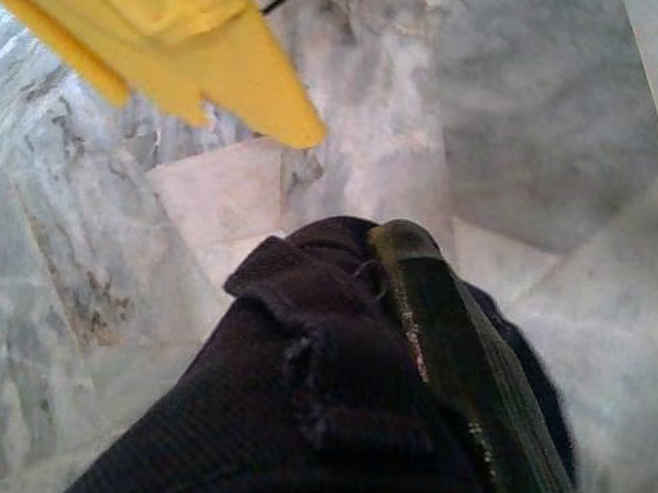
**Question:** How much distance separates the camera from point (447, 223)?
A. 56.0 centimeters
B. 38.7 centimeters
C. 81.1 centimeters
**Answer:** C.

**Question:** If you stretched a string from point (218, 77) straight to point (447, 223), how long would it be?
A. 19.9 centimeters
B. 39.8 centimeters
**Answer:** B.

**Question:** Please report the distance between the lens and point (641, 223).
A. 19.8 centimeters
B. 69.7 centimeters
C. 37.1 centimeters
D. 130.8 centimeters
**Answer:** B.

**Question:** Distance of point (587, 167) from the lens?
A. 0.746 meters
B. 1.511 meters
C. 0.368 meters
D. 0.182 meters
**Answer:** A.

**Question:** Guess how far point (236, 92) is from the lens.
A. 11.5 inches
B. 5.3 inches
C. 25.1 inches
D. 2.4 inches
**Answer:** C.

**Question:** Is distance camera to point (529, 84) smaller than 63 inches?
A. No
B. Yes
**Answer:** B.

